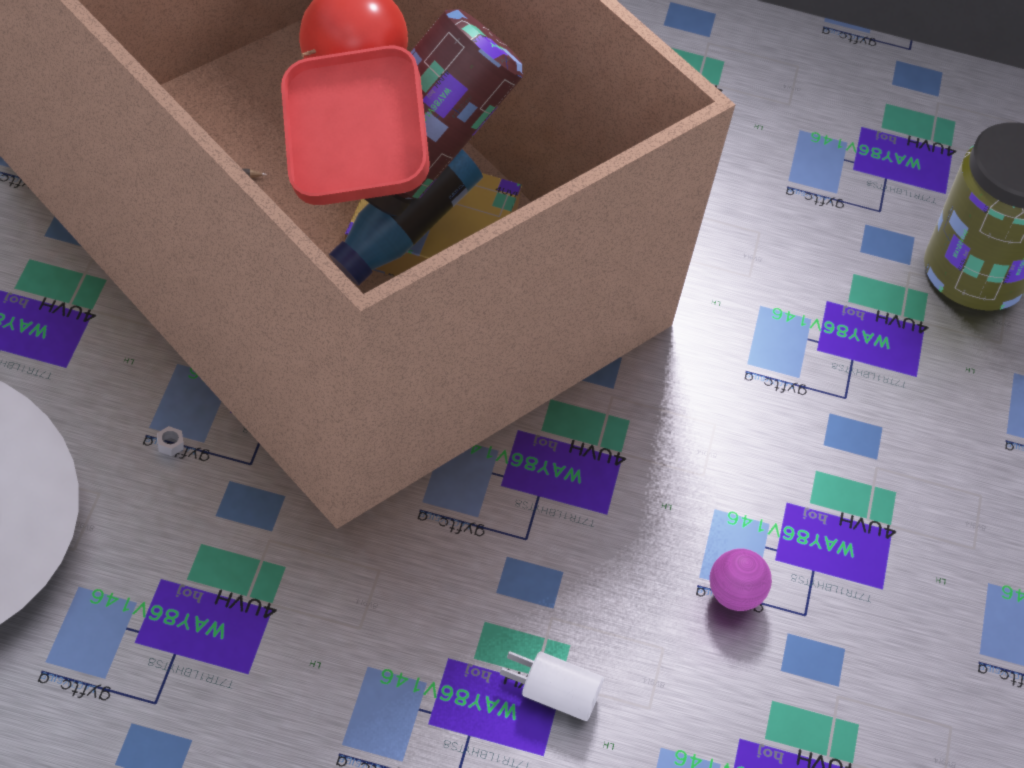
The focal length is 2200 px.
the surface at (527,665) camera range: 4.5 ft
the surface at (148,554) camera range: 4.6 ft
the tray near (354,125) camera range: 4.6 ft
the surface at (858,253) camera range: 5.3 ft
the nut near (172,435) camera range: 4.7 ft
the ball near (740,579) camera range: 4.6 ft
